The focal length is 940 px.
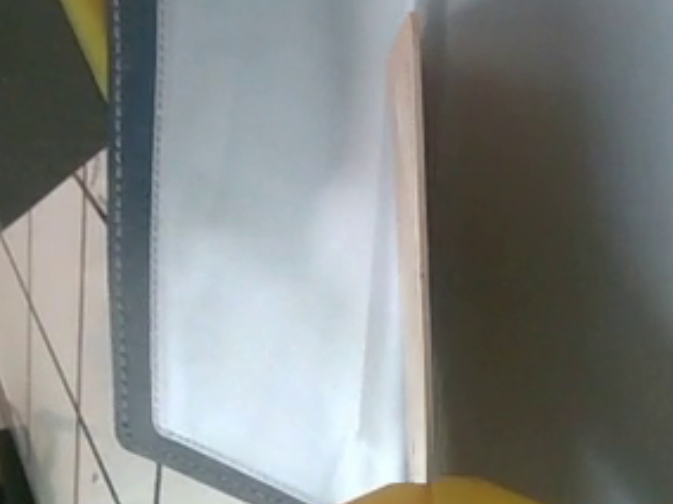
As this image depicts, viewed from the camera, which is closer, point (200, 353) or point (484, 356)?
point (484, 356)

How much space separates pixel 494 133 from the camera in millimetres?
117

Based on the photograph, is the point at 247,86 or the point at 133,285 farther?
the point at 133,285

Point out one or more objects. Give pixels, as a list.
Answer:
- thin tan-orange credit card (408, 252)

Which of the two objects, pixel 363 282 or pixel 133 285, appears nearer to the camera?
pixel 363 282

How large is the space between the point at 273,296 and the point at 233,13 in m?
0.047

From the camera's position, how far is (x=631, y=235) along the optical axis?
10.0cm

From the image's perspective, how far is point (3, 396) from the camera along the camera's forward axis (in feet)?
1.898

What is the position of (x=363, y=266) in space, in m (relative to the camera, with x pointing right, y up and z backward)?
(0.004, -0.002, -0.142)

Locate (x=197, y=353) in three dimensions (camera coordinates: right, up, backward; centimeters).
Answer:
(-2.5, -1.8, -17.5)

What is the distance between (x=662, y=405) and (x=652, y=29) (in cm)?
4.0

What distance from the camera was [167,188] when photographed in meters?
0.173

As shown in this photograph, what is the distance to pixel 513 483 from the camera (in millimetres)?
120

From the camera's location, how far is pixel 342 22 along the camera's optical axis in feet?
0.450

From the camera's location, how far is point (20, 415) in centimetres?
53.2

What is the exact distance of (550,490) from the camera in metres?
0.115

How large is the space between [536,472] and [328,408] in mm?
43
